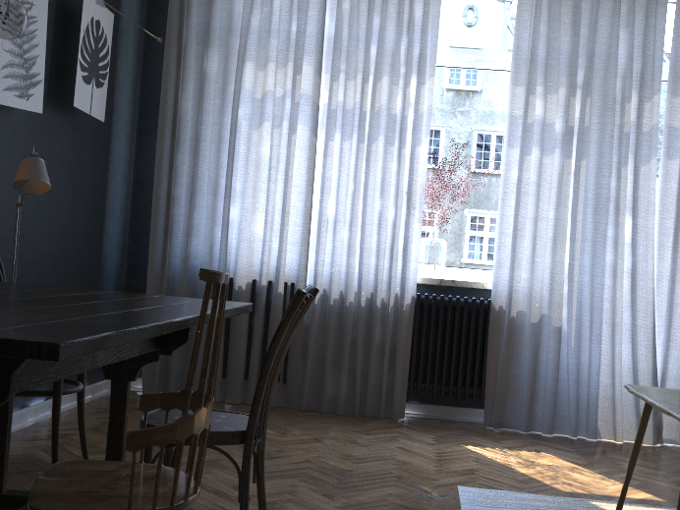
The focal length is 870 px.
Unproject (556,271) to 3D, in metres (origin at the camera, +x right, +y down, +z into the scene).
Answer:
(1.23, 0.09, 4.93)

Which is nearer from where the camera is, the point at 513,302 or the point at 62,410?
the point at 62,410

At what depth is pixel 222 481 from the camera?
134 inches

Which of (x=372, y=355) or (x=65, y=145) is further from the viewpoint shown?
(x=372, y=355)

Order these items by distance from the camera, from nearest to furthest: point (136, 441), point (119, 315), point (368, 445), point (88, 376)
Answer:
point (136, 441) < point (119, 315) < point (368, 445) < point (88, 376)

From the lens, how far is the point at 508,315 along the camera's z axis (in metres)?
4.95

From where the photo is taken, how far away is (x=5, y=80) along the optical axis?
355 centimetres

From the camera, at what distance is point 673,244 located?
16.0ft

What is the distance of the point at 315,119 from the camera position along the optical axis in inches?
200

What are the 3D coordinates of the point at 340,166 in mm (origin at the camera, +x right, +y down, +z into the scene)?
(4, -512, 5060)

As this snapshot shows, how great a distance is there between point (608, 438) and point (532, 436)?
1.48 ft

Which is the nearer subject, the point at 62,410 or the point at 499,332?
the point at 62,410

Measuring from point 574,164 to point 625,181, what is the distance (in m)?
0.30

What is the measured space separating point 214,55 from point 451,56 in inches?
57.0

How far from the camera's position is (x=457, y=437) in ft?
15.2

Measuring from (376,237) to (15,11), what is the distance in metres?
2.95

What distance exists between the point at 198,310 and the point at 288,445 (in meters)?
1.85

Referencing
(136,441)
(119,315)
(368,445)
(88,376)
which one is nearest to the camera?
(136,441)

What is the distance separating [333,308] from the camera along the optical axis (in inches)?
199

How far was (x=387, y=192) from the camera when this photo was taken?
5022 mm

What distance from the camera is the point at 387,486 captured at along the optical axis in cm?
349

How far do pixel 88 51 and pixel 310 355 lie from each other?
6.67 feet

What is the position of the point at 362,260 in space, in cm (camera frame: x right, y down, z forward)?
(13, 3, 503)
